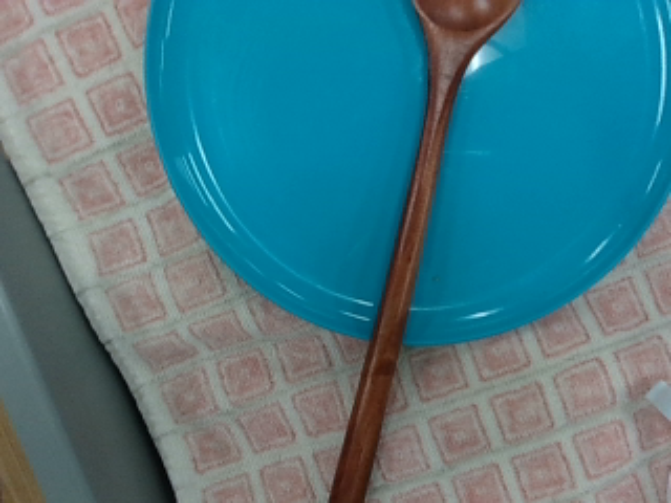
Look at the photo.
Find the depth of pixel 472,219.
21.6 cm.
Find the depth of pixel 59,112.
22.0 cm.
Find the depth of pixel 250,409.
23.5 cm.
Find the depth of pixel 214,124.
21.3 cm.
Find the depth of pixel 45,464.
20.7 cm.
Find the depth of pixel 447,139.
21.3 cm.
